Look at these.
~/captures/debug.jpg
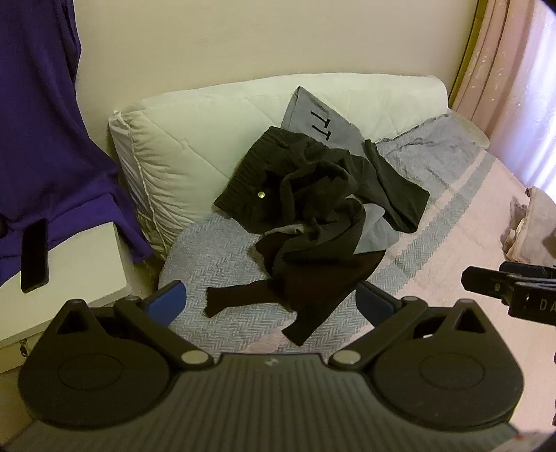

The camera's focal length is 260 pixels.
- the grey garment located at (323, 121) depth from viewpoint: 593 millimeters
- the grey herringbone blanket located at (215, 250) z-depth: 535 millimeters
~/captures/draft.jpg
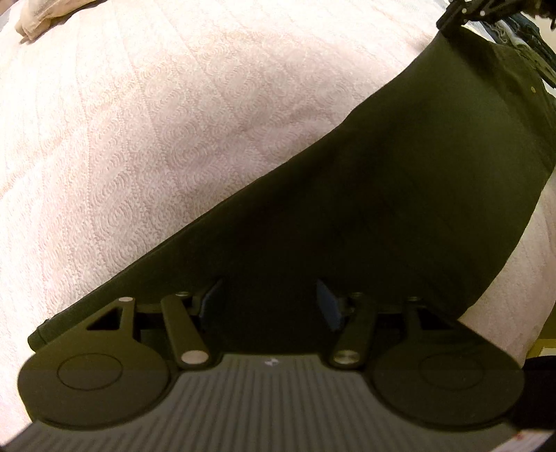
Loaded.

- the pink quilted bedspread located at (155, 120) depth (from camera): 176 millimeters
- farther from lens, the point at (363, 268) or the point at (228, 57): the point at (228, 57)
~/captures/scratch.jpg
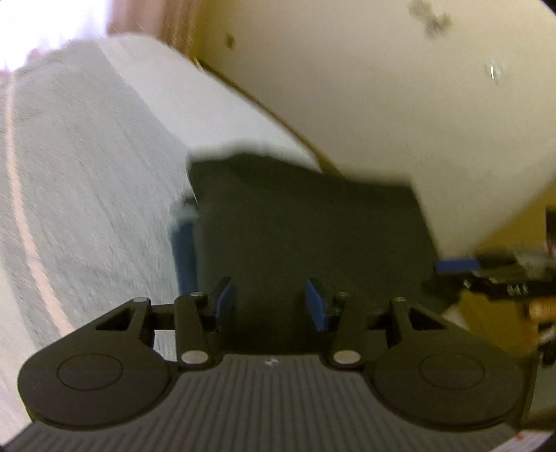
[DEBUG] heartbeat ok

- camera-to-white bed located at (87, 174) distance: 344 millimeters
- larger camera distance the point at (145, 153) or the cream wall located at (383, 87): the cream wall located at (383, 87)
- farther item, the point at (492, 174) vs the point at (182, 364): the point at (492, 174)
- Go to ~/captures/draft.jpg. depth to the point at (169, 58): 194 millimeters
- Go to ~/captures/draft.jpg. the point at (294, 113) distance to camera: 191 millimeters
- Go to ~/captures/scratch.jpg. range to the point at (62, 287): 252 millimeters
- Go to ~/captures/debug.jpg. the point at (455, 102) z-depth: 1096 millimeters
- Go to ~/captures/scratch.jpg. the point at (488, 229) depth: 894 millimeters
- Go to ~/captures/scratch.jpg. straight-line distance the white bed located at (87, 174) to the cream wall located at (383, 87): 1156 millimeters
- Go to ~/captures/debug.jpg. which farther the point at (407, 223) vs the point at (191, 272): the point at (407, 223)
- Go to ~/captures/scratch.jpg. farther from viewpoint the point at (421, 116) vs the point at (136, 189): the point at (421, 116)
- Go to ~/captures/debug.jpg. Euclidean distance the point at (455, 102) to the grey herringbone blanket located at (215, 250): 1517 millimeters
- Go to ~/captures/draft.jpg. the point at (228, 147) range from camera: 178 millimeters
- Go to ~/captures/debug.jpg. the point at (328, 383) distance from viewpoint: 53 millimeters
